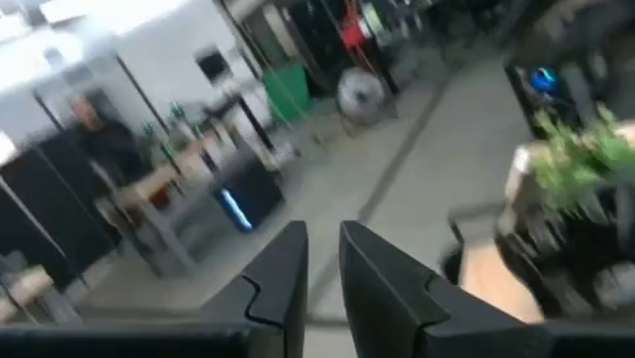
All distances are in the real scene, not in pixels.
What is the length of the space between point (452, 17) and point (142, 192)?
356.6 centimetres

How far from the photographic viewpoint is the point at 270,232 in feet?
11.369

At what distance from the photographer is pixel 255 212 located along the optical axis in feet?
12.257

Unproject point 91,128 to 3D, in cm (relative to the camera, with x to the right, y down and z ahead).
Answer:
(-221.0, -49.6, 394.8)

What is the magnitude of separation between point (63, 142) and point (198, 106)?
1461 mm

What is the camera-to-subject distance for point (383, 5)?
169.32 inches

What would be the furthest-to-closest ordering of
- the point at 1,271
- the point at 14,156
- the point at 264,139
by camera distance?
the point at 264,139 > the point at 14,156 > the point at 1,271

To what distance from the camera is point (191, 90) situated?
183.14 inches

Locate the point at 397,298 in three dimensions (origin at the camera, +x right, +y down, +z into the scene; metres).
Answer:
(0.013, 0.019, 0.068)

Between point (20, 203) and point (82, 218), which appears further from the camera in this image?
point (82, 218)

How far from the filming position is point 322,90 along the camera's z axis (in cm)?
490.0

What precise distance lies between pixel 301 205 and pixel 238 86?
2010mm

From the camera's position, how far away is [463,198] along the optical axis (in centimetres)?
243.7

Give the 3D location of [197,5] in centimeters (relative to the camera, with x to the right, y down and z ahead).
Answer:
(-139.7, -200.8, 473.9)

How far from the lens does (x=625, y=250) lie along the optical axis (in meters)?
0.257

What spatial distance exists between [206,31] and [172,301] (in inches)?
121.62

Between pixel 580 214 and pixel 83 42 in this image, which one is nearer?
pixel 580 214

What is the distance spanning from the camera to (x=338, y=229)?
2.903 m

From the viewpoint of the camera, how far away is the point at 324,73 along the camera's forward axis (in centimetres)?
479.9

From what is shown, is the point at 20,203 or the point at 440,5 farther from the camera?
the point at 440,5

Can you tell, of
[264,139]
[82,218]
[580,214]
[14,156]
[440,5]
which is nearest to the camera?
[580,214]

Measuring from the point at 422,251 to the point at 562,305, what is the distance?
204.6cm

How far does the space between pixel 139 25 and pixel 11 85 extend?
140.8cm
